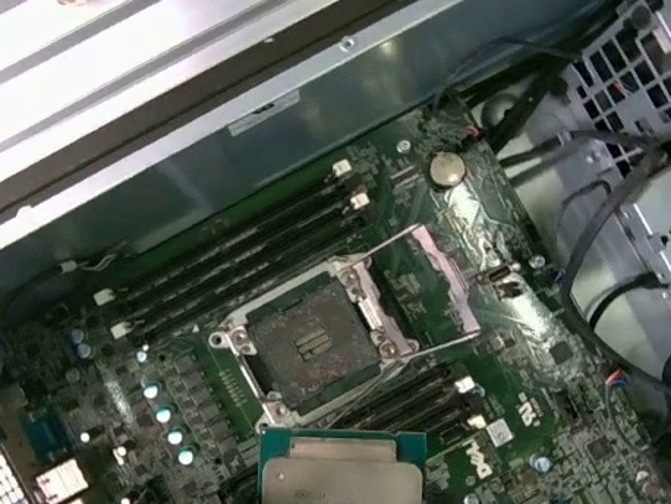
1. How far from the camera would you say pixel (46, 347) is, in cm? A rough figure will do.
Depth: 32 centimeters.
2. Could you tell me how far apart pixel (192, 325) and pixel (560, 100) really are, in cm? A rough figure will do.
Around 26 centimeters, point to point.
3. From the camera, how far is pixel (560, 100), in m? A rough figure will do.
The depth is 0.37 meters.
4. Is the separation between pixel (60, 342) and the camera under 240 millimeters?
no
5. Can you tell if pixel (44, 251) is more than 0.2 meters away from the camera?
yes
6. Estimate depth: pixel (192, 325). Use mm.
Somewhere near 323 millimeters.
